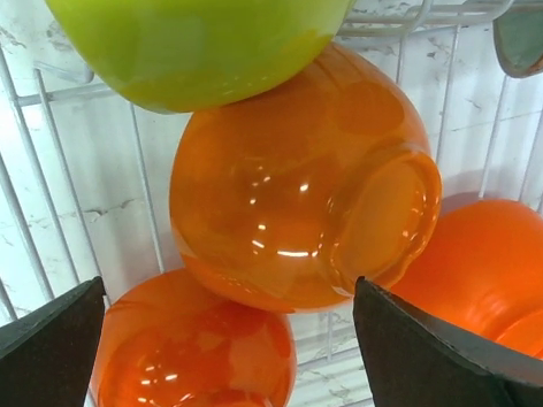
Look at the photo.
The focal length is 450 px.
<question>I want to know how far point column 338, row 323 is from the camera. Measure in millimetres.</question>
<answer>~305 millimetres</answer>
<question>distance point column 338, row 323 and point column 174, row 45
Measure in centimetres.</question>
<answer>~24.8 centimetres</answer>
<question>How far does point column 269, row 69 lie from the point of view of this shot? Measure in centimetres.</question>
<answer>~11.0 centimetres</answer>
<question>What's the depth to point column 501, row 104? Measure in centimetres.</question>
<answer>~26.6 centimetres</answer>
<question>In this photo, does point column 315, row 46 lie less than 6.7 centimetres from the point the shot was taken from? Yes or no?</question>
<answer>no</answer>
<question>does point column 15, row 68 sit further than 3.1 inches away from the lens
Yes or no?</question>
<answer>yes</answer>
